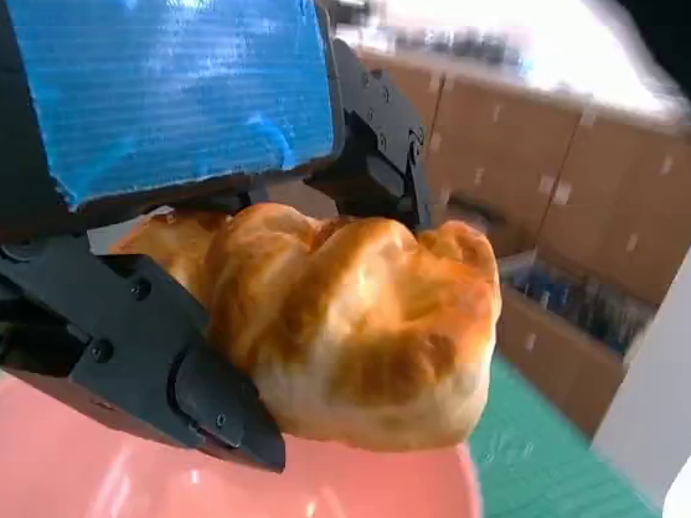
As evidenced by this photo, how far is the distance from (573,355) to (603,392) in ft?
0.41

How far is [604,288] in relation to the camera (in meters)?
1.71

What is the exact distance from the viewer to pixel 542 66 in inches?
69.77

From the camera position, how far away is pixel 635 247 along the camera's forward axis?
162.4cm

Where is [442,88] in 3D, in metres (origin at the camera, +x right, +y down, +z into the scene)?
(0.394, -0.697, 1.976)

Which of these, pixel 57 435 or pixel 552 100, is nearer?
pixel 57 435

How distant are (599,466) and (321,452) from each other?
212 millimetres

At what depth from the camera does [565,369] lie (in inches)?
58.52

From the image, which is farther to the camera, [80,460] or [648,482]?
[648,482]

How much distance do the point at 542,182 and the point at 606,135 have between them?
0.832 ft

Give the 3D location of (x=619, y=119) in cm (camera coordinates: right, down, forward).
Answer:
(89.3, -45.5, 158.6)

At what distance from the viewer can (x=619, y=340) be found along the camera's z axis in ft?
4.85

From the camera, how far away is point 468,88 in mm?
1896

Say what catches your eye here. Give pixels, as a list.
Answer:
- bread (360, 331)

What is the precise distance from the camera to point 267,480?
0.26m

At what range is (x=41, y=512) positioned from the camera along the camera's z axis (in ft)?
0.63

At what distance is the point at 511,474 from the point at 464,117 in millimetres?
1793

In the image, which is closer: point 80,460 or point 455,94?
point 80,460
